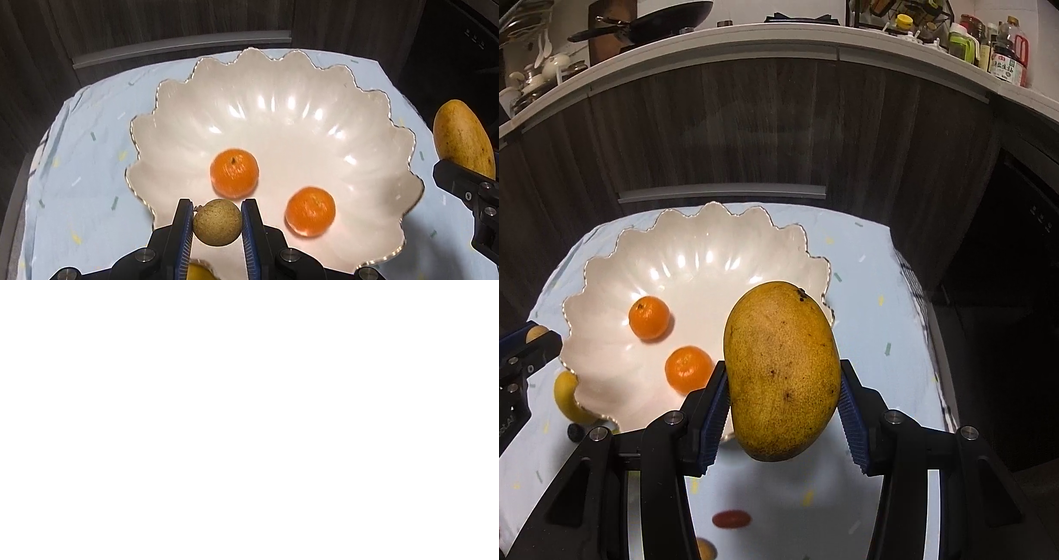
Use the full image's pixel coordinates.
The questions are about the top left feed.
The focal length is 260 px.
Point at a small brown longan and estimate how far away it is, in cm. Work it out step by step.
Location: (218, 221)
Edge pixels: (217, 198), (217, 247)
Span in pixels = 247 - 198 = 49 px
True span ~ 2.1 cm
Depth = focal length * true span / span in pixels = 260 * 2.1 / 49 = 11.1 cm
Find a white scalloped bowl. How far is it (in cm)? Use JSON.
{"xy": [303, 115], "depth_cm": 31.4}
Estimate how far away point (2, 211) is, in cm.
63.3
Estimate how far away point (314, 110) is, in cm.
31.0
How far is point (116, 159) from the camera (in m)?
0.294
